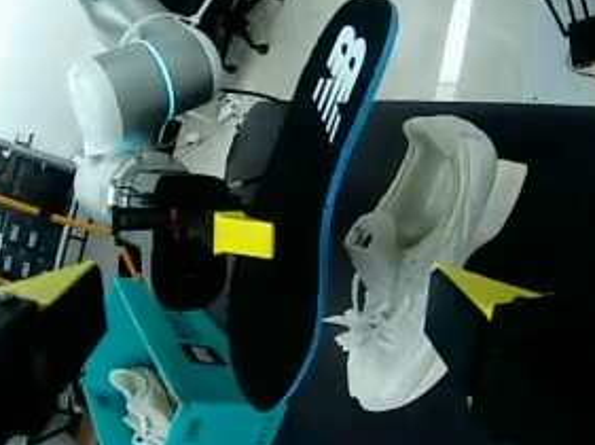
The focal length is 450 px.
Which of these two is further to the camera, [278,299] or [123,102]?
[123,102]

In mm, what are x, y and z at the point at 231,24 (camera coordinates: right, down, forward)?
(-436, -1321, 2762)

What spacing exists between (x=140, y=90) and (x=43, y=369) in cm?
41.7

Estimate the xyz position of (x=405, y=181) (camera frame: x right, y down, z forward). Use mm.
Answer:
(98, -35, 398)

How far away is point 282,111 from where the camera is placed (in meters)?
0.75

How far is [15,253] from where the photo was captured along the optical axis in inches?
103.54

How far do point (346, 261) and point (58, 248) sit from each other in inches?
109.11

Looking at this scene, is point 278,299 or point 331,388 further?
point 331,388

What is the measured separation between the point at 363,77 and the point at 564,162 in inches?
9.88

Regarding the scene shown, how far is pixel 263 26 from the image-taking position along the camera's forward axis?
106.01 inches

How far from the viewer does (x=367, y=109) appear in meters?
0.21

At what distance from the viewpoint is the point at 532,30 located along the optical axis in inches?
41.18

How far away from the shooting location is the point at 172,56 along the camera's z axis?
17.86 inches

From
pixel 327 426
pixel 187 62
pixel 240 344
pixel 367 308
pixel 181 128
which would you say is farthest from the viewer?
pixel 181 128

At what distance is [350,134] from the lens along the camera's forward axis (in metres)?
0.21

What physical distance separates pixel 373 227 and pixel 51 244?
294.2cm

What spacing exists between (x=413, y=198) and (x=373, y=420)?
0.826 ft

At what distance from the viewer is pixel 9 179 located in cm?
247.4

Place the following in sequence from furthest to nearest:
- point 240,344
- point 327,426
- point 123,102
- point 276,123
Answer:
point 276,123 → point 327,426 → point 123,102 → point 240,344

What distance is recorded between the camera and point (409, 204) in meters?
0.40

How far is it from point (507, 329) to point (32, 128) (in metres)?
3.42

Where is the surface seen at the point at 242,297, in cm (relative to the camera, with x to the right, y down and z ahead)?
(-3.6, 5.1, 29.6)

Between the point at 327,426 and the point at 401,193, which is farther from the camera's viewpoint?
the point at 327,426
